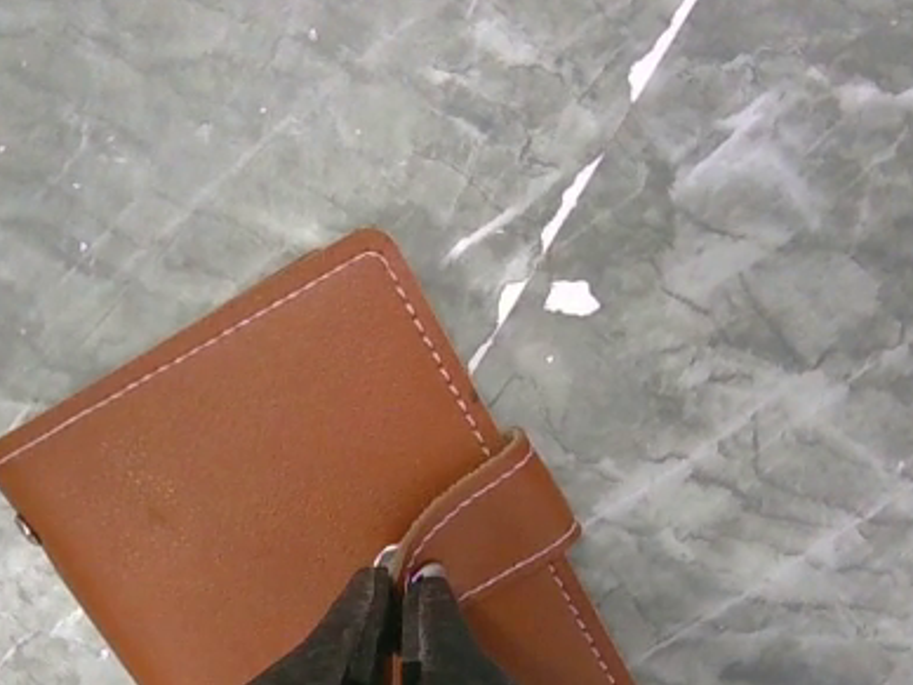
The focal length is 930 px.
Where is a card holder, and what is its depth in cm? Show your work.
Position in the image: (309, 429)
Edge pixels: (139, 684), (533, 449)
Span in the image = sqrt((533 - 139)**2 + (684 - 449)**2) = 459 px
Physical span ~ 8.9 cm
Distance = focal length * physical span / span in the image = 930 * 8.9 / 459 = 18.0 cm
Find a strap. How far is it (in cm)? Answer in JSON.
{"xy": [502, 523], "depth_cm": 16.3}
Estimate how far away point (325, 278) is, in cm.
15.9
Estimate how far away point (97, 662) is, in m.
0.18
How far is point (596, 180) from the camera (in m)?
0.15
